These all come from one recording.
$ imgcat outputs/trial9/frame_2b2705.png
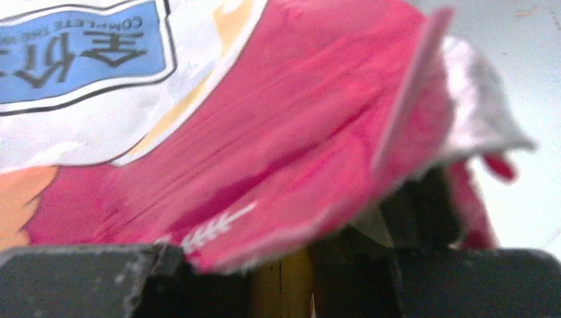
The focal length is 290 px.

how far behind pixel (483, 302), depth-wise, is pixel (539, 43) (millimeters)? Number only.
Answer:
140
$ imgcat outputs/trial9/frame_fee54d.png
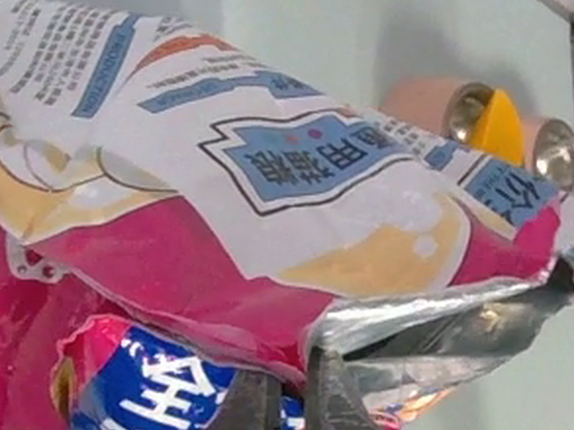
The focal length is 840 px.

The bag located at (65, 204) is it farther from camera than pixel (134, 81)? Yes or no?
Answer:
No.
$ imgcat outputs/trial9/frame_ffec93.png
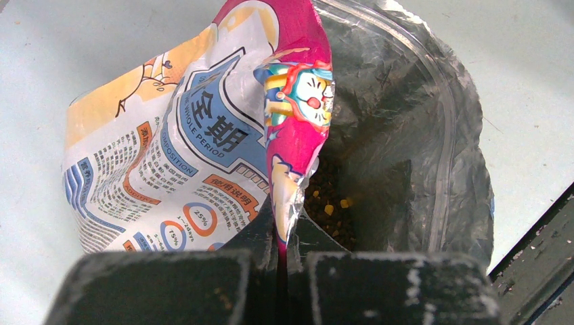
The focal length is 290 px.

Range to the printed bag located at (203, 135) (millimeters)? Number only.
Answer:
145
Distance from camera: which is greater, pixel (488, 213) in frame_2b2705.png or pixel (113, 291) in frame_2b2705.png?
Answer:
pixel (488, 213) in frame_2b2705.png
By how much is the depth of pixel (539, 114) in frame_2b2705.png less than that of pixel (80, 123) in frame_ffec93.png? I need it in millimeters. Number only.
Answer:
29
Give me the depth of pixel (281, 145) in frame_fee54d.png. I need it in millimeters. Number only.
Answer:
185
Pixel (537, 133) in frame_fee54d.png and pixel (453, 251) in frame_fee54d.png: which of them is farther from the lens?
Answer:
pixel (537, 133) in frame_fee54d.png
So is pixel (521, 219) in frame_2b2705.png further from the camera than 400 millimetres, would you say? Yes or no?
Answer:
No.
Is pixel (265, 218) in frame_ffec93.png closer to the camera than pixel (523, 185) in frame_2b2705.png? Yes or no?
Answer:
Yes.
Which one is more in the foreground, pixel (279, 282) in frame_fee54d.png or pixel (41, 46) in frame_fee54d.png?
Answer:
pixel (279, 282) in frame_fee54d.png
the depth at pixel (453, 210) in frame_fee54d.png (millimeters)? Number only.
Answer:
161
